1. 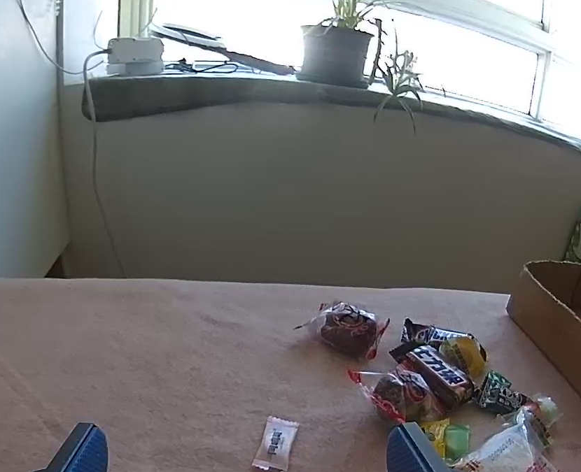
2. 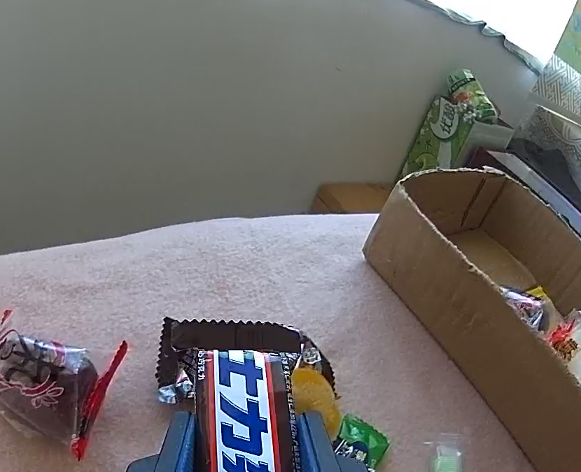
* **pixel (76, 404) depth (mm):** 134
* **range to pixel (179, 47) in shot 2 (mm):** 556
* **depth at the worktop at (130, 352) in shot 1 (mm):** 322
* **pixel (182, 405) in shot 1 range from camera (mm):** 278
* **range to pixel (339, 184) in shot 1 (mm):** 821
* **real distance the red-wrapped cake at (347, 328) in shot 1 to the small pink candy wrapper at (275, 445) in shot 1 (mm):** 125
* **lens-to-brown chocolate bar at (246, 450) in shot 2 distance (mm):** 96
